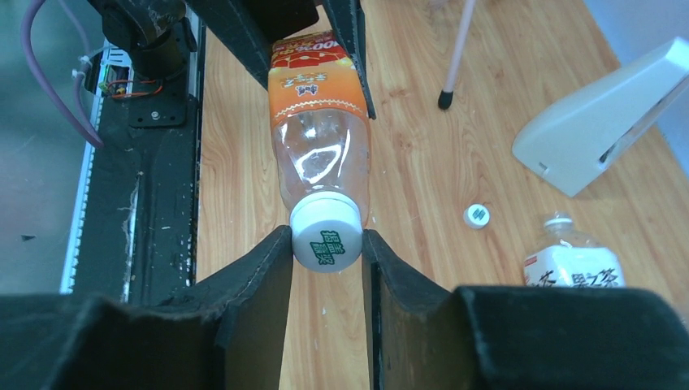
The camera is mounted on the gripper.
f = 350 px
Centering the tool tip on the label at pixel (561, 267) calls for a sideways translation of 0.24m right.
Only counting the approach direction, the label at pixel (561, 267) is forward of the fingertip plane by 0.09m.
The white cap at pixel (323, 217) is located 0.02m from the end effector's fingertips.
